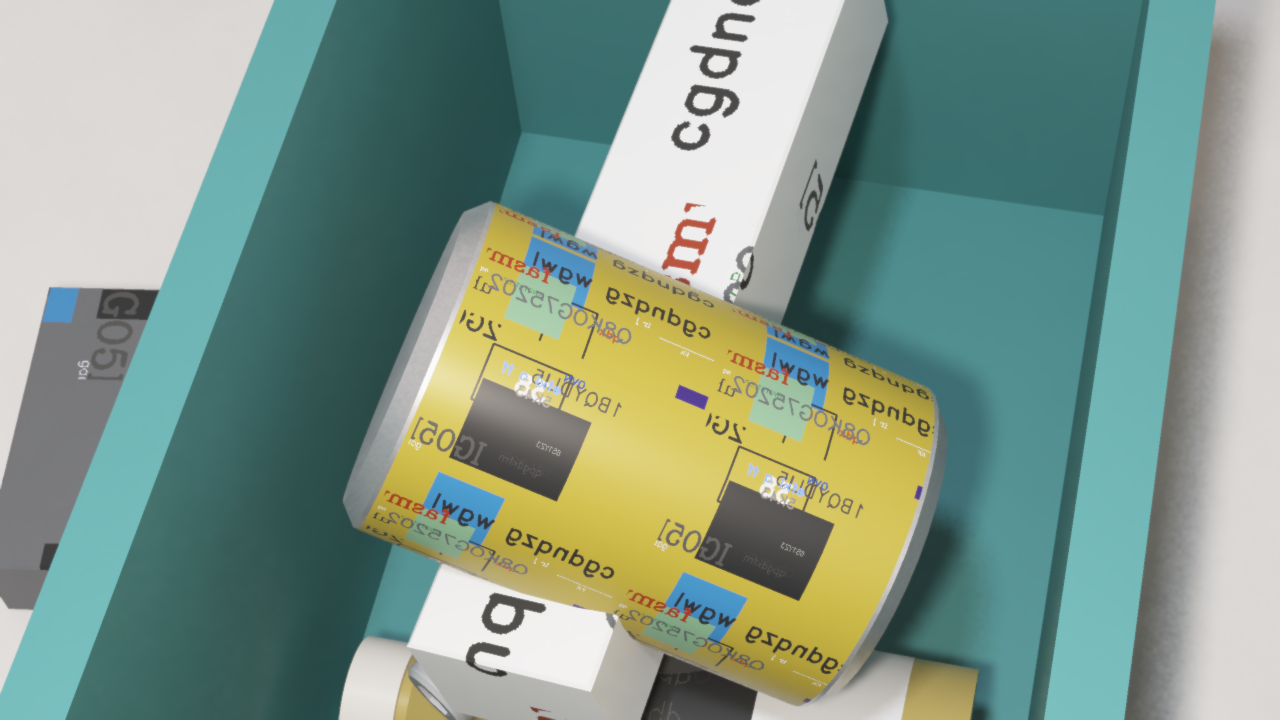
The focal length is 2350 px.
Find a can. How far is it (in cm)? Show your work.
Position in the image: (651, 458)
Edges: (593, 610), (723, 301)
Size in pixels = sqrt((723 - 593)**2 + (610 - 301)**2) = 335 px
Actual size ~ 6.9 cm
Distance from the camera = focal length * actual size / size in pixels = 2350 * 6.9 / 335 = 48.4 cm
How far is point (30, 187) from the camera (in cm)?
70.6
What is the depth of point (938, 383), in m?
0.646
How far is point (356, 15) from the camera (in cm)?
52.9
